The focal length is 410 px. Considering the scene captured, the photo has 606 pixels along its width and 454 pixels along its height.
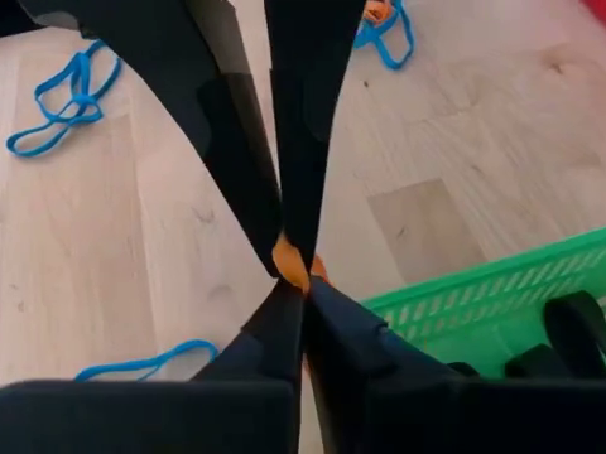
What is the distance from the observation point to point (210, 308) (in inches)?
8.86

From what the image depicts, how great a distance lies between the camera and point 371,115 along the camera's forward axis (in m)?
0.288

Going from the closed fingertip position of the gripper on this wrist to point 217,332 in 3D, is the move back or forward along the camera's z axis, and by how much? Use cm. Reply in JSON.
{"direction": "forward", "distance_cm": 10.8}

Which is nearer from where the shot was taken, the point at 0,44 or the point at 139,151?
the point at 139,151

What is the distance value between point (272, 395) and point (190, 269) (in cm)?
21.3

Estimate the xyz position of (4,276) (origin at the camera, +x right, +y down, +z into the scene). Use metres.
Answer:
(-0.187, 0.031, 0.238)

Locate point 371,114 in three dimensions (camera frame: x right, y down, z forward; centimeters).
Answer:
(4.7, -7.8, 28.9)

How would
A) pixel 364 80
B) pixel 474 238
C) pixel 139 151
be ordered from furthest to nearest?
pixel 364 80 > pixel 139 151 > pixel 474 238

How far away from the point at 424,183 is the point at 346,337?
0.203 metres

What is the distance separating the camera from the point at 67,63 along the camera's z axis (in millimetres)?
329

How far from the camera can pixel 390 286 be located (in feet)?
0.747

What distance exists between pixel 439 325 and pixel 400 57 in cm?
20.9

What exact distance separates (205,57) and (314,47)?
21mm

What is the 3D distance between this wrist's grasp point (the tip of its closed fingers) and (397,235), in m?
0.145

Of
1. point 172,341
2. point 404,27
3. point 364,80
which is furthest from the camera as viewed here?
point 404,27

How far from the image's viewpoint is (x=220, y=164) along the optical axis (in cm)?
9.0

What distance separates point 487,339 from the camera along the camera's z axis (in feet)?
0.689

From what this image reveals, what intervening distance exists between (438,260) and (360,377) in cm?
18.2

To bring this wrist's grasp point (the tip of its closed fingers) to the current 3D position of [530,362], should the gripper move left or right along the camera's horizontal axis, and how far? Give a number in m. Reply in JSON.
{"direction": "right", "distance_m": 0.099}

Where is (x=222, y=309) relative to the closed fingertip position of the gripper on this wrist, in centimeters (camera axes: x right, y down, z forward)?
(-4.5, 2.6, 11.5)

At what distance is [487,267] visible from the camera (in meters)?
0.171

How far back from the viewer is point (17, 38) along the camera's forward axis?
352mm

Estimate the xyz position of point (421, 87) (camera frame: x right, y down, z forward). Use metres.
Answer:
(0.083, -0.099, 0.299)

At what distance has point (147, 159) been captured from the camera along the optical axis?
27.8 cm

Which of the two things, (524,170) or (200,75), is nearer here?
(200,75)

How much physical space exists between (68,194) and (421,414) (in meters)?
0.284

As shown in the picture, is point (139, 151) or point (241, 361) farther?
point (139, 151)
